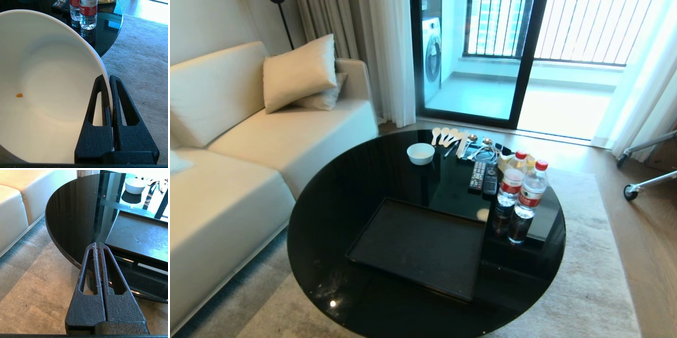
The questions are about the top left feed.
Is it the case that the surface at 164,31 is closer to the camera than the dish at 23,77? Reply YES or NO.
NO

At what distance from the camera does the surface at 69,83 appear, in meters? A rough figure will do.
0.17 m

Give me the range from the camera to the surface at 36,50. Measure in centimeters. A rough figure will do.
16 cm

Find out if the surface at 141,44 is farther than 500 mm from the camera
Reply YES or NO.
YES

